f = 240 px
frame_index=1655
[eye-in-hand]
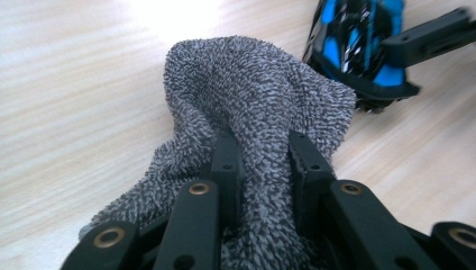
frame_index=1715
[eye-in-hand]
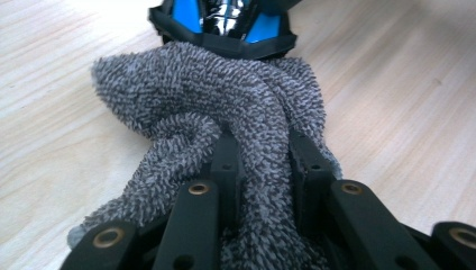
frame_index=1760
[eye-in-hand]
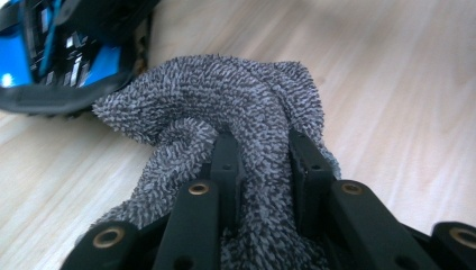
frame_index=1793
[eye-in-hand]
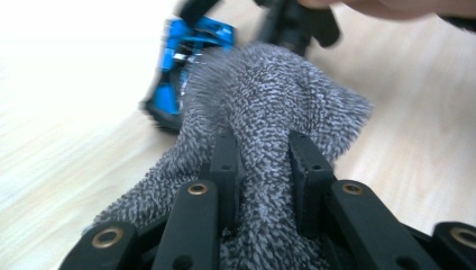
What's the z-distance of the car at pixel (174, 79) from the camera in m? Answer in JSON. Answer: {"result_m": 0.200}
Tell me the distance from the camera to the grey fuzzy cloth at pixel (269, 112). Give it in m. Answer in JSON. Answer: {"result_m": 0.084}
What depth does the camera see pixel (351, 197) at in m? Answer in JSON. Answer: {"result_m": 0.063}
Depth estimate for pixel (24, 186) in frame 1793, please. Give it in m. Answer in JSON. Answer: {"result_m": 0.170}
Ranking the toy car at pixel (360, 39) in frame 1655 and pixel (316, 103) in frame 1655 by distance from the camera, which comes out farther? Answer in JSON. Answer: {"result": "toy car at pixel (360, 39) in frame 1655"}
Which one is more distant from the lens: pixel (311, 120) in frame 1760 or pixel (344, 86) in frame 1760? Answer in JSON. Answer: {"result": "pixel (344, 86) in frame 1760"}
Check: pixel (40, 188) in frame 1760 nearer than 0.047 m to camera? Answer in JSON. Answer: {"result": false}
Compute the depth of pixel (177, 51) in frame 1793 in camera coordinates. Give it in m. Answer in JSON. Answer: {"result_m": 0.218}
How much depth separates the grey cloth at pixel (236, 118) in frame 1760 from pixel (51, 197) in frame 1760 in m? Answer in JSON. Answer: {"result_m": 0.024}
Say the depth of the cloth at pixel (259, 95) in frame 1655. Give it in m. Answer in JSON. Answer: {"result_m": 0.092}
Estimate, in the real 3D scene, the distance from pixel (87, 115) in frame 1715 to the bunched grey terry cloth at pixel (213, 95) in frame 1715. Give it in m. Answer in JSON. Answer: {"result_m": 0.079}
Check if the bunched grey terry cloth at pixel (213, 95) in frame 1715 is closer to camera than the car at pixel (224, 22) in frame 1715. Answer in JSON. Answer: {"result": true}
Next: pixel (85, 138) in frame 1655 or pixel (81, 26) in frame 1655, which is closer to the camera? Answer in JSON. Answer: {"result": "pixel (85, 138) in frame 1655"}
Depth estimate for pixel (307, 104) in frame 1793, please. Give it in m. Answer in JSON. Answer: {"result_m": 0.094}
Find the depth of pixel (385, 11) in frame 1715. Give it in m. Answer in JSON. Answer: {"result_m": 0.179}
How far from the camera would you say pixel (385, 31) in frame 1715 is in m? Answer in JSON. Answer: {"result_m": 0.171}
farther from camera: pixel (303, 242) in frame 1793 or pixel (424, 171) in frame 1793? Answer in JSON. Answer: {"result": "pixel (424, 171) in frame 1793"}
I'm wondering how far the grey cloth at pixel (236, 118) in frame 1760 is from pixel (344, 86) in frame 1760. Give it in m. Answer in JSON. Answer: {"result_m": 0.101}
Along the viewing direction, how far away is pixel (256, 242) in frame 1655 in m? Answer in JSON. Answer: {"result_m": 0.072}
